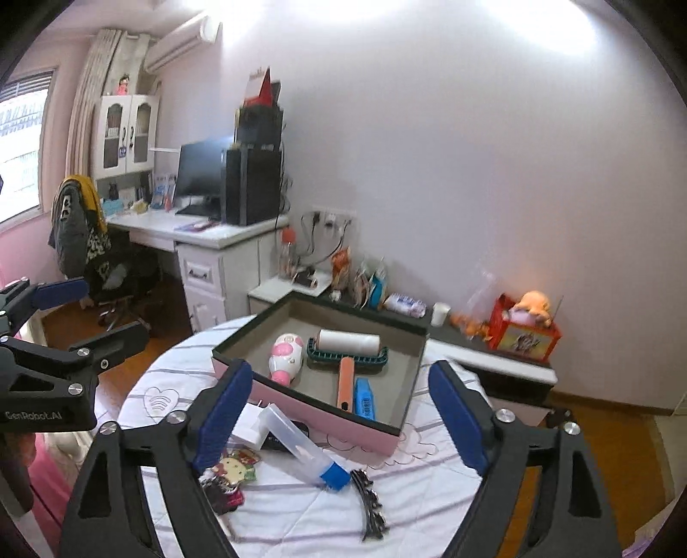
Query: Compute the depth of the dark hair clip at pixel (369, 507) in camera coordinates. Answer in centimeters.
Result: about 20.9 cm
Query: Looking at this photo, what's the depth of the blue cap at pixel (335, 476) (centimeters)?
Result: about 23.3 cm
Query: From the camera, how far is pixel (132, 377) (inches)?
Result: about 42.3 in
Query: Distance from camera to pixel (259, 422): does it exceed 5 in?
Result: yep
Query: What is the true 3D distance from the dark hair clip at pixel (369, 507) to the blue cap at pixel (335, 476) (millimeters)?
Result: about 52 mm
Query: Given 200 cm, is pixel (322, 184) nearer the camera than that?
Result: yep
